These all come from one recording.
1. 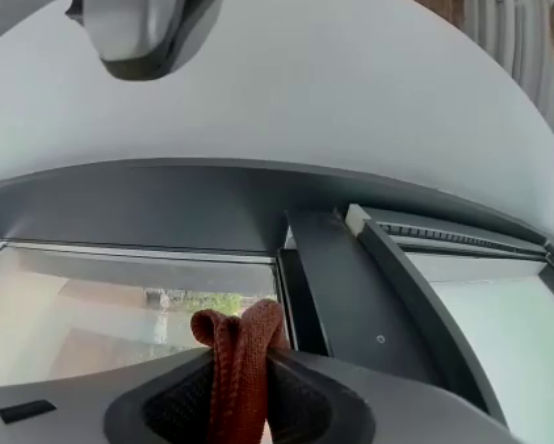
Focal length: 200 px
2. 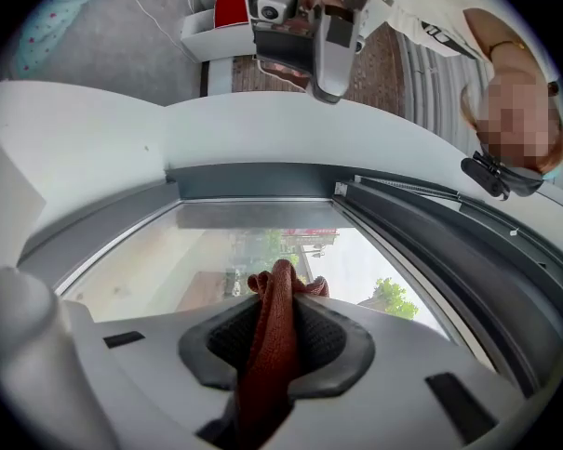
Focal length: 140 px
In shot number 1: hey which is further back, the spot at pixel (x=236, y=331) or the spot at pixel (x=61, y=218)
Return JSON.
{"result": "spot at pixel (x=61, y=218)"}

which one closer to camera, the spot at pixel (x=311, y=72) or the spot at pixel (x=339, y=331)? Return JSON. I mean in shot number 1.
{"result": "spot at pixel (x=339, y=331)"}

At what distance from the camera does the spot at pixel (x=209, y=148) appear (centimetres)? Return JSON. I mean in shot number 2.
{"result_cm": 42.4}

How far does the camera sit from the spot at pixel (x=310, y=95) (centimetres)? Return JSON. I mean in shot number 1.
{"result_cm": 21.8}

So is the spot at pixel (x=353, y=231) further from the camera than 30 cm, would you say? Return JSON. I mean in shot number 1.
{"result": false}

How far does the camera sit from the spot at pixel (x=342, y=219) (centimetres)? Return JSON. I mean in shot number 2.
{"result_cm": 38.2}

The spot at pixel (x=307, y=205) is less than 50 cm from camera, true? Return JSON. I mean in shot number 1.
{"result": true}

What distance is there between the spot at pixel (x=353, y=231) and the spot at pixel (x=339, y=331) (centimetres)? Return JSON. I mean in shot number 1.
{"result_cm": 12.8}

